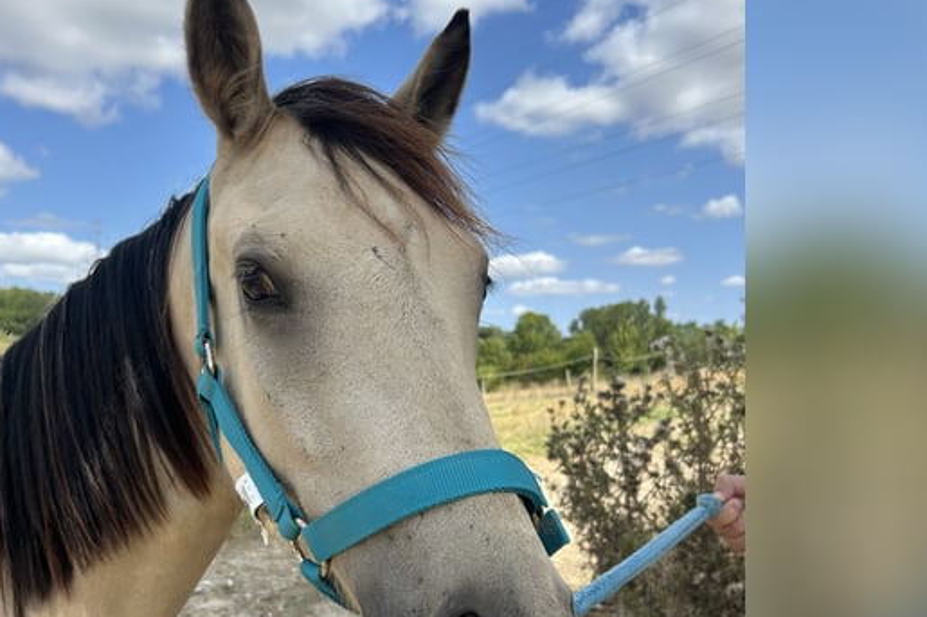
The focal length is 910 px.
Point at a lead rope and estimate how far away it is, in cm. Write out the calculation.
Location: (645, 554)
Endpoints: (575, 610), (720, 497)
Size in pixels = √((720 - 575)² + (610 - 497)²) = 184 px
True size ≈ 19.1 cm
Distance = focal length × true size / size in pixels = 910 × 19.1 / 184 = 94.5 cm
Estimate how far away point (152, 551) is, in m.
0.972
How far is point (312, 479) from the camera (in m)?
0.826
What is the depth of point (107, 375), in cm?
98.7
